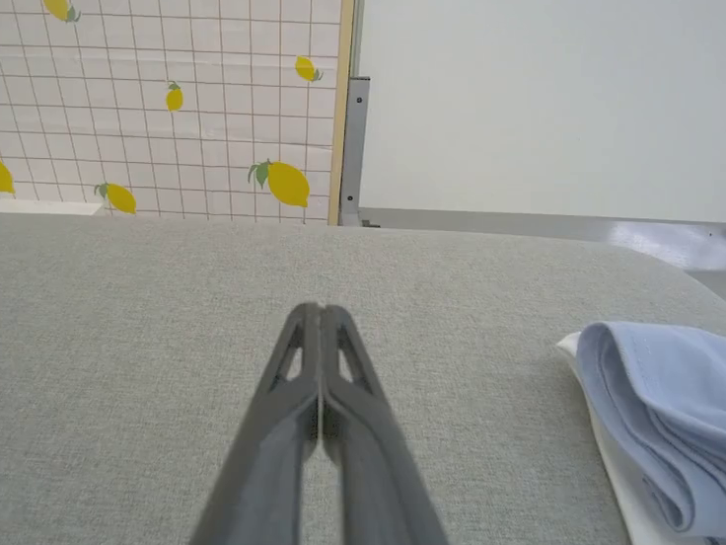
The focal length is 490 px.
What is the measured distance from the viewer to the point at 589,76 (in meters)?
1.060

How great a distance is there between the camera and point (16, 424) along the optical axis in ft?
0.724

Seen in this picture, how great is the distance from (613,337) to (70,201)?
986 millimetres

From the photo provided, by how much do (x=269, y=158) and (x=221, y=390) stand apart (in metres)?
0.716

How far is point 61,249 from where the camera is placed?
1.196 ft

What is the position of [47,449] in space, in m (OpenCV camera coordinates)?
(-0.148, 0.084, 0.213)

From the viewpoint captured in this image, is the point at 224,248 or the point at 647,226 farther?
the point at 647,226

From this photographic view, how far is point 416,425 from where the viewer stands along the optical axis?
0.254 meters

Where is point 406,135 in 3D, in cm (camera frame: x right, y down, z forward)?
(9.6, -30.0, 109.5)

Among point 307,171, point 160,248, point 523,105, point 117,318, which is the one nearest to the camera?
point 117,318

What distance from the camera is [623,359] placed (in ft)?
0.793

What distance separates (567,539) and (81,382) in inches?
9.66

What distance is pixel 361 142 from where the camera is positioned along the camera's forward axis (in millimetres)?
1075

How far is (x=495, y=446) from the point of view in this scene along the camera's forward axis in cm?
25.1

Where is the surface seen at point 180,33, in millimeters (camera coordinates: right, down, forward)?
(-302, -399, 780)

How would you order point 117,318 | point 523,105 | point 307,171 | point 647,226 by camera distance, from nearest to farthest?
point 117,318 → point 307,171 → point 523,105 → point 647,226

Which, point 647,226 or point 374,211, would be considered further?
point 647,226

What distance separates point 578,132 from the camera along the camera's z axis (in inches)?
44.25

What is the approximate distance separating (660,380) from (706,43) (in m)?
1.095

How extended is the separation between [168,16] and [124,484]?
2.588 ft

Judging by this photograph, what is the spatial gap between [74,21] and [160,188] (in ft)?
1.032

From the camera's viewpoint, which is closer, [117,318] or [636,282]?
[117,318]

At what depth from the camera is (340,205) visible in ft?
3.603
